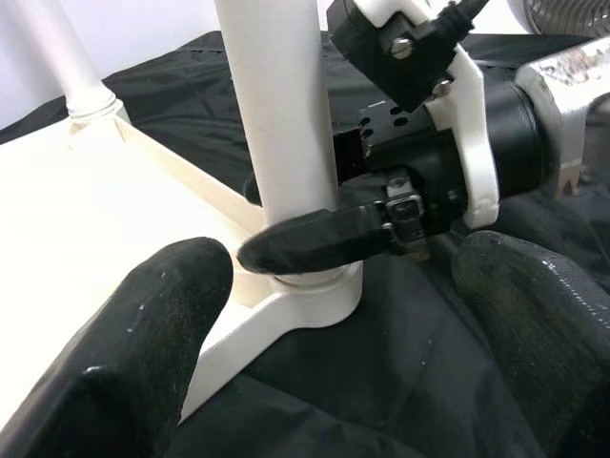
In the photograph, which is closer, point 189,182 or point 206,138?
point 189,182

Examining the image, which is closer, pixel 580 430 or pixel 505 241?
pixel 580 430

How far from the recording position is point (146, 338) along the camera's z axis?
61 mm

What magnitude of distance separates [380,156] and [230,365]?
11.1 cm

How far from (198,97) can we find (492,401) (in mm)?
392

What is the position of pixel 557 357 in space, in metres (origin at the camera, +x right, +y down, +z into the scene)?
(0.041, 0.021, 0.063)

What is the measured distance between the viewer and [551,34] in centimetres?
46.4

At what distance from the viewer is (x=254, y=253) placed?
15.5cm

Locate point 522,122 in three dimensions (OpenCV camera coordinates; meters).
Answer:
(0.075, -0.036, 0.133)

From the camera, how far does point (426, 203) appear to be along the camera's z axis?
138 millimetres

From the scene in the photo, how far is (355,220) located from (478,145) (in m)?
0.048

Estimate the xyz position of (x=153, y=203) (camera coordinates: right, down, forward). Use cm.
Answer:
(-11.1, -1.8, 27.9)

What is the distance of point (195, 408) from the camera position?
0.552 feet

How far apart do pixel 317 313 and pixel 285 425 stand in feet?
0.167

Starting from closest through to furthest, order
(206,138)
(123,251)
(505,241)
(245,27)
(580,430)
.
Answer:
(580,430) < (505,241) < (245,27) < (123,251) < (206,138)

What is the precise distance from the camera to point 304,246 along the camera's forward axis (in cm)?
14.4

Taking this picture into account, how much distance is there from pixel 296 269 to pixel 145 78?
0.437m

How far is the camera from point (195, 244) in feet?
0.291

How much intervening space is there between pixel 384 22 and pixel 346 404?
0.483 ft

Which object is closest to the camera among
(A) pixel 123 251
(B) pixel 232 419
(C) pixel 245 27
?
(C) pixel 245 27

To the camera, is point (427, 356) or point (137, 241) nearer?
point (427, 356)

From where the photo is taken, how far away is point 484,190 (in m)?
0.131

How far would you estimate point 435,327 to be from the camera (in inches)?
7.40
